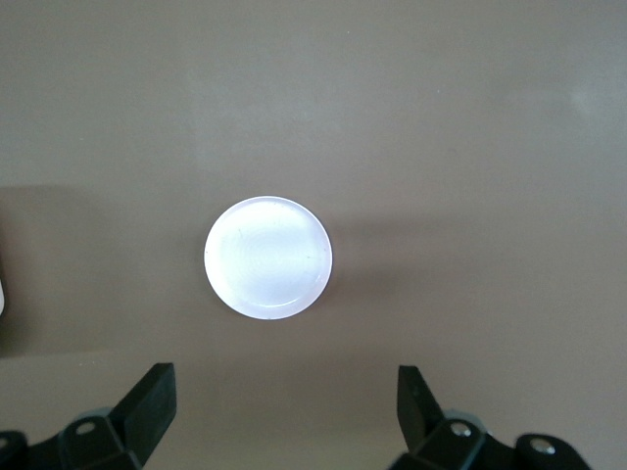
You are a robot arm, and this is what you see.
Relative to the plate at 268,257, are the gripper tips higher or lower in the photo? lower
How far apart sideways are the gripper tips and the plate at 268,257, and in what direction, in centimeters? left: 5.5 centimeters
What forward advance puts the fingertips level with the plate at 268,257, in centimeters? 40.4 centimeters
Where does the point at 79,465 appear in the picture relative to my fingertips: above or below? below
